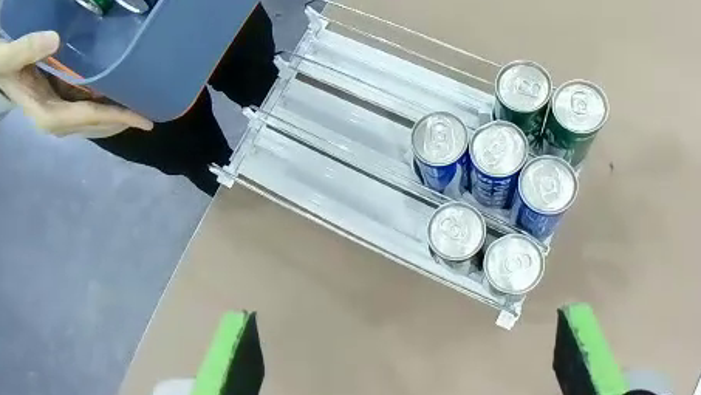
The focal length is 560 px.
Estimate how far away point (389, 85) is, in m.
0.660
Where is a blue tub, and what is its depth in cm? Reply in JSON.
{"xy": [150, 62], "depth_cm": 35.8}
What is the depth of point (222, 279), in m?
0.613
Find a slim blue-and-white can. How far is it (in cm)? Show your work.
Position in the image: (440, 137)
Edges: (413, 151), (466, 151)
Apparent size = 466 - 413 = 53 px
Real size: about 4.6 cm
Depth = focal length * real size / apparent size = 560 * 4.6 / 53 = 48.6 cm
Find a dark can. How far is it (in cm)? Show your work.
Position in the image: (550, 180)
Edges: (519, 183), (569, 208)
Apparent size = sqrt((569 - 519)^2 + (208 - 183)^2) = 56 px
Real size: about 4.8 cm
Depth = focal length * real size / apparent size = 560 * 4.8 / 56 = 48.0 cm
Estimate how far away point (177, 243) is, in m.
1.562
